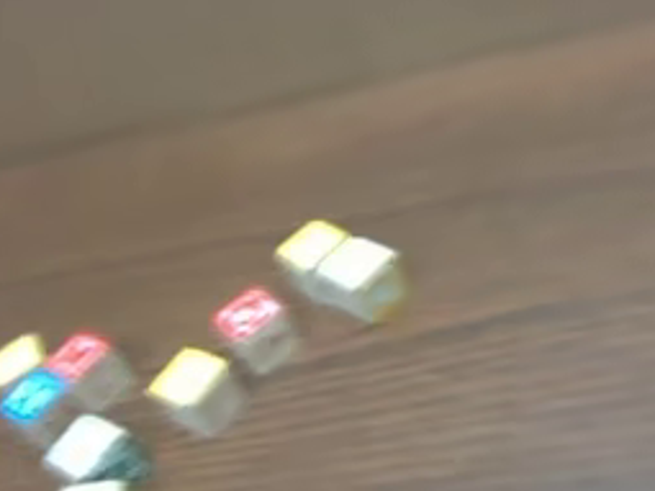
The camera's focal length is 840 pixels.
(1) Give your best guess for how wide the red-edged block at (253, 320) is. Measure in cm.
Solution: To fit around the red-edged block at (253, 320), the fingers should spread 4.3 cm.
